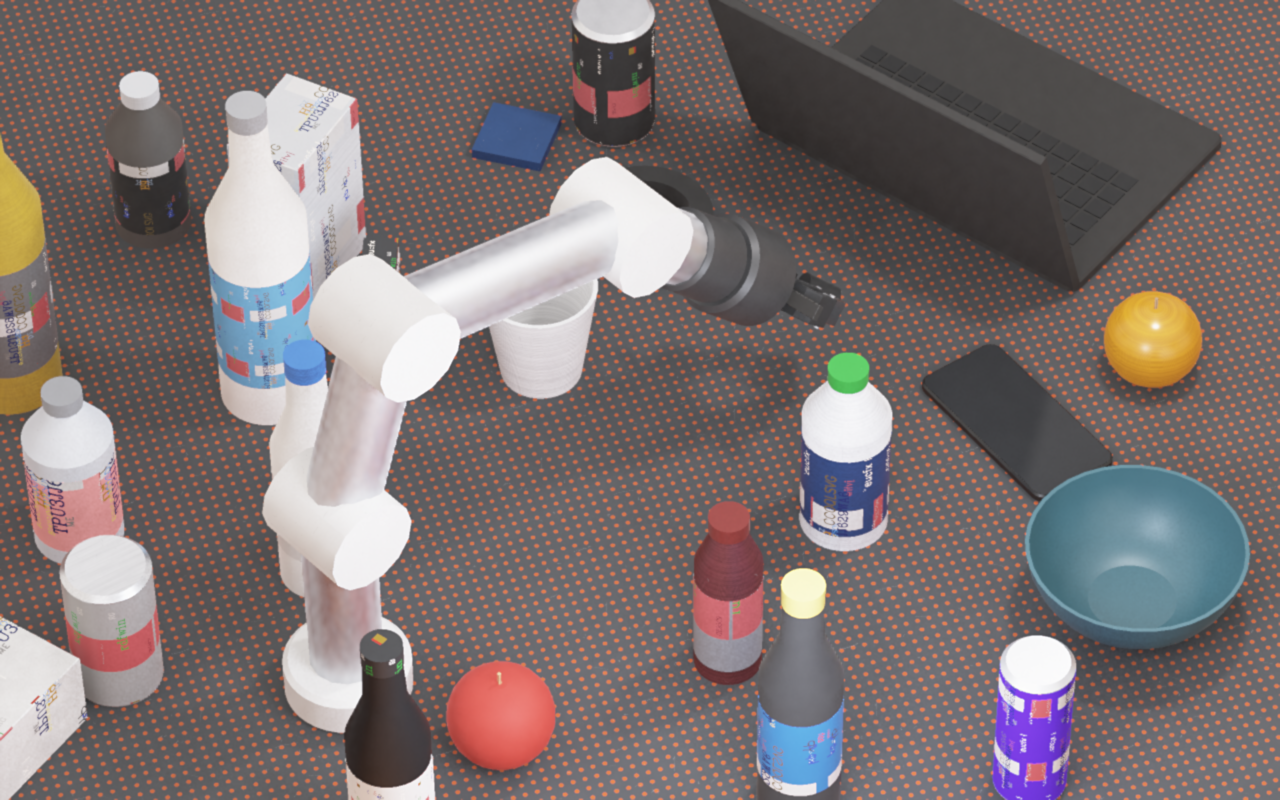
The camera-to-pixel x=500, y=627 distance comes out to 3.8 m.
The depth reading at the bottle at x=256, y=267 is 3.8 m.
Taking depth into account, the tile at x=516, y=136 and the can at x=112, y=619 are 0.7 m apart.
